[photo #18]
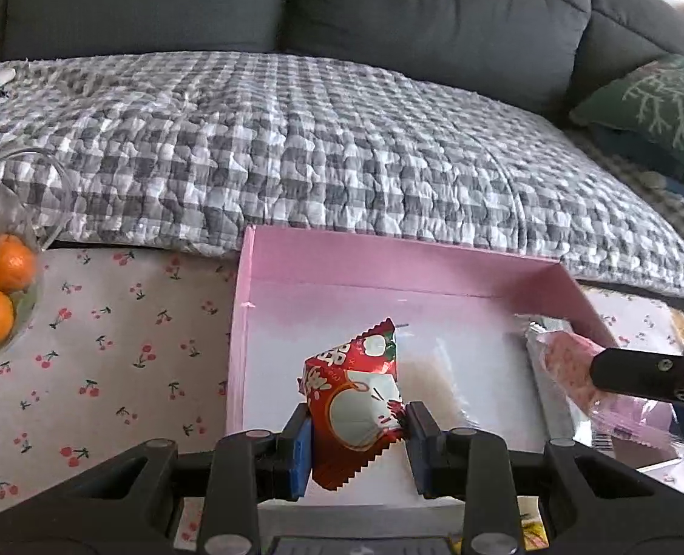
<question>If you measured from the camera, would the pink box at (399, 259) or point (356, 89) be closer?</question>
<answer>the pink box at (399, 259)</answer>
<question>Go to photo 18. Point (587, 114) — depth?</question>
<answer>74.0 centimeters</answer>
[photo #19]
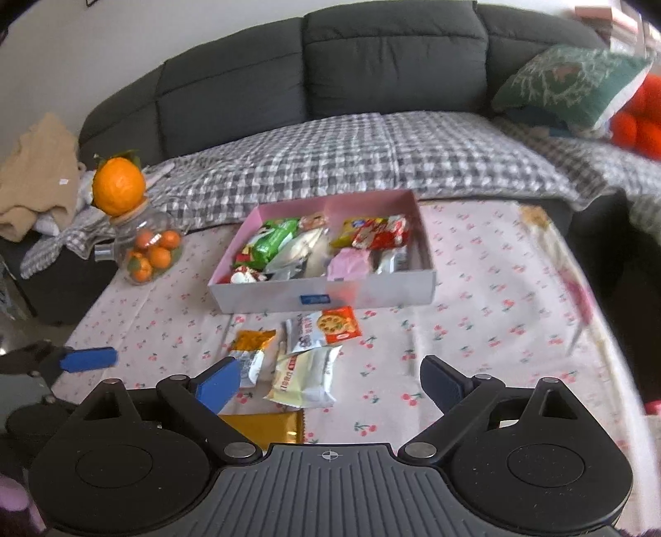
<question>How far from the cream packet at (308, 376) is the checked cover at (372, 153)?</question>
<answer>40.0 centimeters</answer>
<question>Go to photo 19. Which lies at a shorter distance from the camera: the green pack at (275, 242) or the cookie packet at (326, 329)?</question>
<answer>the cookie packet</answer>
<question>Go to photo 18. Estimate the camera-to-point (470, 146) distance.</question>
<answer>43.2 centimeters</answer>
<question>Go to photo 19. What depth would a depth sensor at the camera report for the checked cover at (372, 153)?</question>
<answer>49.6 centimeters</answer>
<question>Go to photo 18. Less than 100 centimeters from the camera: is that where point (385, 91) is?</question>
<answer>yes</answer>
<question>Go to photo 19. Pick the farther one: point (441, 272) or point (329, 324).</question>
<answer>point (441, 272)</answer>
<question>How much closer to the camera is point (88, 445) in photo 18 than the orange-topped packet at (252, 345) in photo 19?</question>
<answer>10.1 centimeters</answer>
